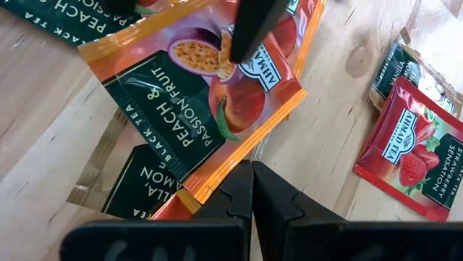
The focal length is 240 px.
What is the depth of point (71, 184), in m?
0.086
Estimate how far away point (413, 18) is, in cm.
16.8
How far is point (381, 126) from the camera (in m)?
0.138
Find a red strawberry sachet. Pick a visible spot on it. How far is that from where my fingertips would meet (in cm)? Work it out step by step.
Where the fingertips would meet: pixel (254, 173), depth: about 11.0 cm
Red strawberry sachet: pixel (410, 159), depth: about 14.1 cm
Ahead = object depth - fingertip depth = 14.1 - 11.0 = 3.1 cm
Right of the fingertips: about 9.8 cm
Down from the fingertips: about -0.3 cm
Total distance = sqrt(ahead^2 + right^2 + down^2) = sqrt(3.1^2 + 9.8^2 + (-0.3)^2) = 10.3 cm
